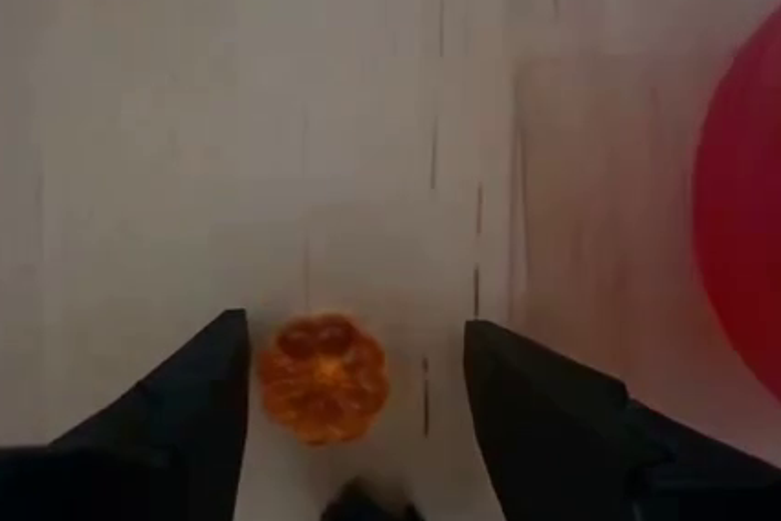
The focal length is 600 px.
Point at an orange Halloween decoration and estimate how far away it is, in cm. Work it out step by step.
Pixel: (319, 365)
Edges: (260, 388), (385, 370)
Size in pixels = sqrt((385 - 260)^2 + (388 - 370)^2) = 126 px
Actual size: about 2.3 cm
Depth = focal length * actual size / size in pixels = 600 * 2.3 / 126 = 11.0 cm
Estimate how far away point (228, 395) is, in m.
0.078
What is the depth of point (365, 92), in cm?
11.2
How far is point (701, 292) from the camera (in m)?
0.113
